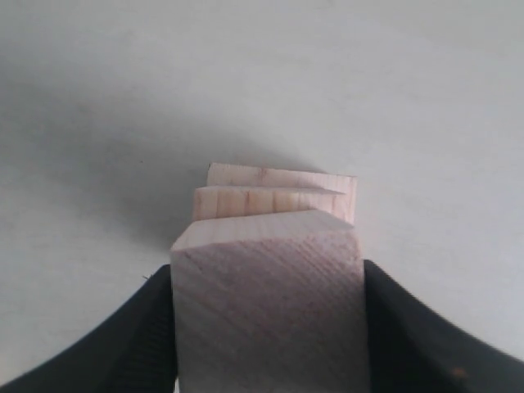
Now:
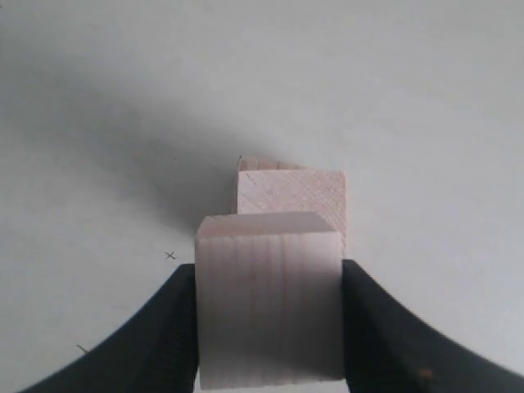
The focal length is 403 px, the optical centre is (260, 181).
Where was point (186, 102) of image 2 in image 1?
[146, 88]
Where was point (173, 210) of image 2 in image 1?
[144, 225]
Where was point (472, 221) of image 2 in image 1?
out of view
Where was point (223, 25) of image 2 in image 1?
out of view
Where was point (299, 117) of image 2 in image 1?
[291, 95]
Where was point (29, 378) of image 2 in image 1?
out of view
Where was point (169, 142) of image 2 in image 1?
[131, 141]
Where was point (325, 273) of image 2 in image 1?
moved
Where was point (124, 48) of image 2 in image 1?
[61, 25]
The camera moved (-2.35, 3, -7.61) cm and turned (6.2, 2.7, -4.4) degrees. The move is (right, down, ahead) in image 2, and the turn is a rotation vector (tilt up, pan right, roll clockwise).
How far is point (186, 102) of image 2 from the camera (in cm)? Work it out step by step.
Match in image 1: (146, 88)
Lens distortion: small
With the camera's turn undone = (146, 88) rotated by (-6.2, -2.7, 4.4) degrees = (134, 123)
Disparity in x = 134 - 186 = -52 px
Pixels from centre = 134 - 260 = -126 px
Depth = (focal length · move right - pixels from centre · move ahead) / disparity = (403 · (-2.35) - (-126) · (-7.61)) / (-52) = (-947.05 - 958.86) / (-52) = -1905.91 / (-52) = 36.7 cm
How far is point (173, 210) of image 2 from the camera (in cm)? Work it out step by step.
Match in image 1: (144, 225)
Lens distortion: small
With the camera's turn undone = (144, 225) rotated by (-6.2, -2.7, 4.4) degrees = (116, 261)
Disparity in x = 116 - 173 = -57 px
Pixels from centre = 116 - 260 = -144 px
Depth = (focal length · move right - pixels from centre · move ahead) / disparity = (403 · (-2.35) - (-144) · (-7.61)) / (-57) = (-947.05 - 1095.84) / (-57) = -2042.89 / (-57) = 35.8 cm
